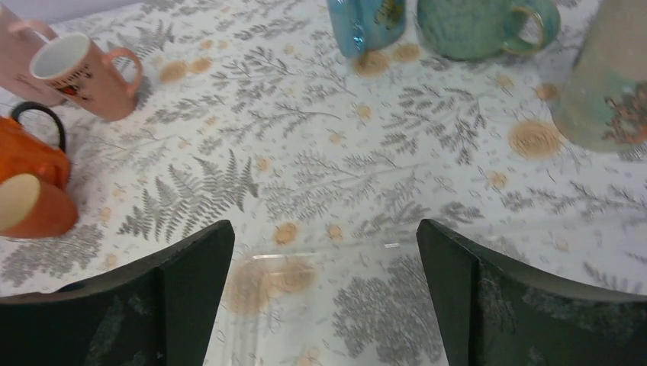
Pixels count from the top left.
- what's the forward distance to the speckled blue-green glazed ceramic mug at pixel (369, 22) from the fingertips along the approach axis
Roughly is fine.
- about 27 cm
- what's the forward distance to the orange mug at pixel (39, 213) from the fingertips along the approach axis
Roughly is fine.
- about 10 cm
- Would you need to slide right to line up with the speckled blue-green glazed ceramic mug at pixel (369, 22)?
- yep
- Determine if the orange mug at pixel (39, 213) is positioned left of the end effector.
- yep
